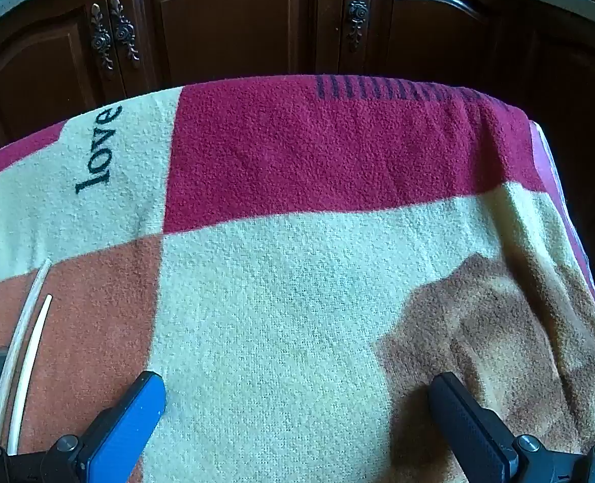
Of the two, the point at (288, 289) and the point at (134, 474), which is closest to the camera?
the point at (134, 474)
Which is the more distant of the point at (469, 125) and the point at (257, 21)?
the point at (257, 21)
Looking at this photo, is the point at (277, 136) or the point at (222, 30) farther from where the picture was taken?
the point at (222, 30)
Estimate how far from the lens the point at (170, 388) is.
10.1cm
